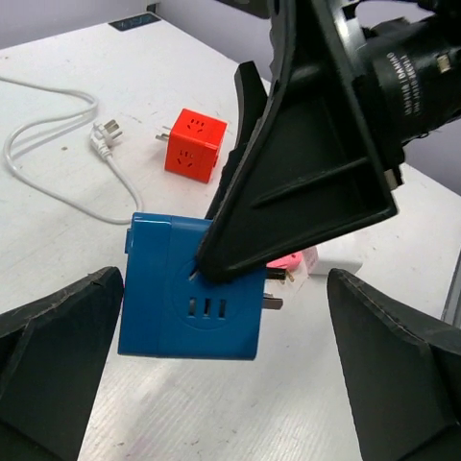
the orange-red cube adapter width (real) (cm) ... 6
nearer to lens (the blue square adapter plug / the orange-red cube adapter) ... blue square adapter plug
